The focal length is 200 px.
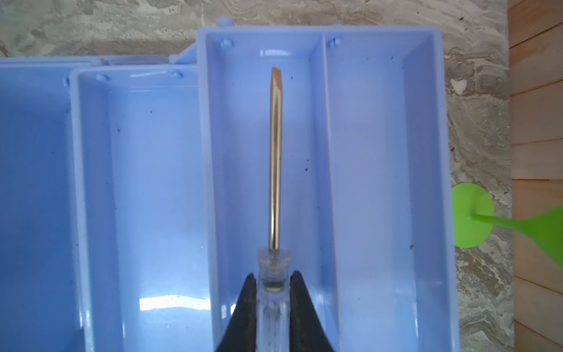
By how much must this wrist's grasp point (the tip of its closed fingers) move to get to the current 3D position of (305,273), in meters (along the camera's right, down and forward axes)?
(0.023, 0.006, 0.022)

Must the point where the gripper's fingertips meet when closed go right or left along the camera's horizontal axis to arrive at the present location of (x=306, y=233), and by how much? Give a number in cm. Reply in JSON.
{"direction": "right", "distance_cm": 2.4}

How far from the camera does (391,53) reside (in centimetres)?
11.5

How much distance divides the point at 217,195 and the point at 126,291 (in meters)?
0.111

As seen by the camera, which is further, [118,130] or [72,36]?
[72,36]

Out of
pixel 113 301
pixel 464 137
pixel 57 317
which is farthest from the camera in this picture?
pixel 464 137

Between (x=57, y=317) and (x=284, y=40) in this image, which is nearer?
(x=284, y=40)

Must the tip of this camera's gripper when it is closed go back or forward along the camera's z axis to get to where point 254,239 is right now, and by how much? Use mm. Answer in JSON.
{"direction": "forward", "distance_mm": 20}

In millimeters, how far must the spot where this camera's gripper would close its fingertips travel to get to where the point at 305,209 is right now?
44

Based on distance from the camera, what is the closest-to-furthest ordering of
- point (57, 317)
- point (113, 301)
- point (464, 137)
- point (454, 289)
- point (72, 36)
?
point (454, 289) → point (113, 301) → point (57, 317) → point (72, 36) → point (464, 137)

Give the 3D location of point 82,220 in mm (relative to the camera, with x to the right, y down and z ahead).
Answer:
(-111, 27, 117)

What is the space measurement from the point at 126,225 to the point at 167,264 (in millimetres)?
39

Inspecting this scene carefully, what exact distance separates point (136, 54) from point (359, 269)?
0.284 metres

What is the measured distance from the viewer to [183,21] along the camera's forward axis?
0.219 metres

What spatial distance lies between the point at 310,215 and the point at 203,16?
9.33 inches

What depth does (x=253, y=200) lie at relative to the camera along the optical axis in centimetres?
11.4

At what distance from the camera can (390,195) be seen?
0.397 ft

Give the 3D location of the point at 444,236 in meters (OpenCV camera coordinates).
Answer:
(0.091, 0.031, 0.101)

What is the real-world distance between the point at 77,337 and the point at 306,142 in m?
0.293

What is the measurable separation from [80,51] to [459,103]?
443mm

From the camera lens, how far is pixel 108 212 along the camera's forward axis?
5.30 inches

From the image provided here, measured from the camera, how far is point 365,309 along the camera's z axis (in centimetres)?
12.1

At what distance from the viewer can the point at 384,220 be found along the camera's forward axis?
0.121 m

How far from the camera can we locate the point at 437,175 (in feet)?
0.336

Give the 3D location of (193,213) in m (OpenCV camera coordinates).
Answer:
(-0.055, 0.028, 0.145)

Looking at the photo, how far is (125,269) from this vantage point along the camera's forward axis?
0.462ft

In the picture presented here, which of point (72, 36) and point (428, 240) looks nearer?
point (428, 240)
